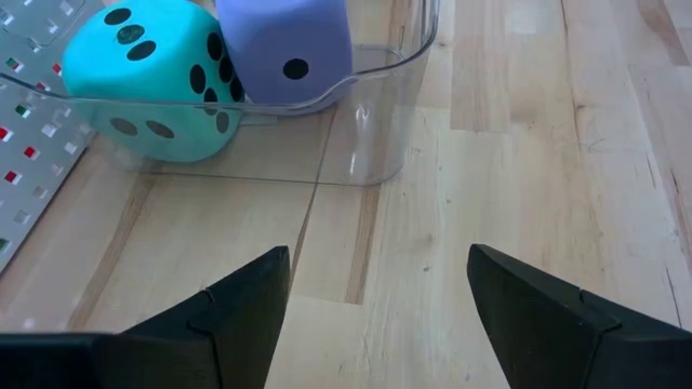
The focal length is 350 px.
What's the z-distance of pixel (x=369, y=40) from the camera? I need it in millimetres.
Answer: It's roughly 314 millimetres from the lens.
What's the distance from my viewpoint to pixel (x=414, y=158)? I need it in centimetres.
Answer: The depth is 24.7 centimetres.
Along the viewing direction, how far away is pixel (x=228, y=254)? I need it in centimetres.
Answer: Roughly 22.3 centimetres from the viewpoint.
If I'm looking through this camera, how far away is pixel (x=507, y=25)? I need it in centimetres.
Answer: It's roughly 30.9 centimetres from the lens.
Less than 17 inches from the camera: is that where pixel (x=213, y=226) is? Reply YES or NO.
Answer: YES.
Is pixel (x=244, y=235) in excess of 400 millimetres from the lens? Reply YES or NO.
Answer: NO.
